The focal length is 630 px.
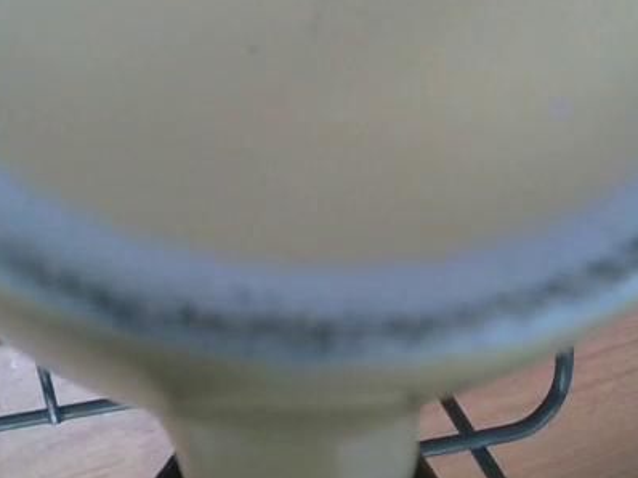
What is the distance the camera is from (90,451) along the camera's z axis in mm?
181

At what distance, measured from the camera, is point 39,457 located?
0.179 metres

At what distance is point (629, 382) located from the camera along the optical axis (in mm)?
207

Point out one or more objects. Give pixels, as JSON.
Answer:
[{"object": "bowl", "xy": [292, 55]}]

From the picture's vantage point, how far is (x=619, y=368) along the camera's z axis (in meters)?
0.204

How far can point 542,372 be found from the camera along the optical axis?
199mm

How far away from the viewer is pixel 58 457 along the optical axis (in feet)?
0.592

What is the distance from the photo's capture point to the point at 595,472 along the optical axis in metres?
0.216
